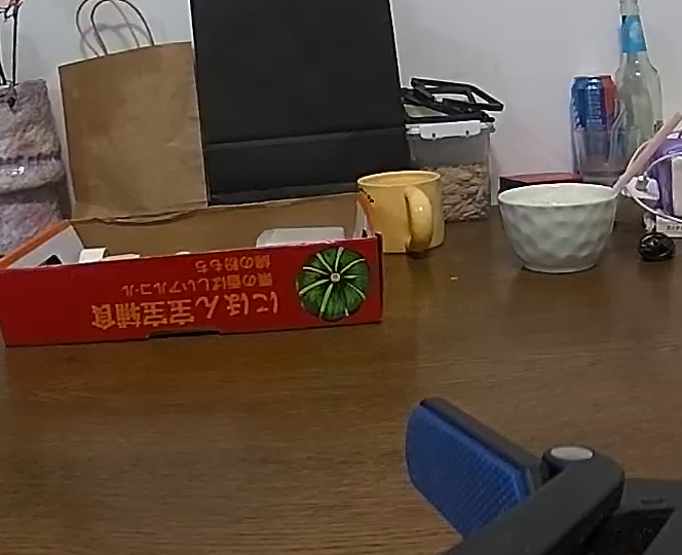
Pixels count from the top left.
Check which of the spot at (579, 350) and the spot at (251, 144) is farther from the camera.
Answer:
spot at (251, 144)
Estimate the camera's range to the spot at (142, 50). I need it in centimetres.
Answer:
96.7
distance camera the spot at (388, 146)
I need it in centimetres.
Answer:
92.8
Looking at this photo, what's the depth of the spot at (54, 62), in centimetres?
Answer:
102.1
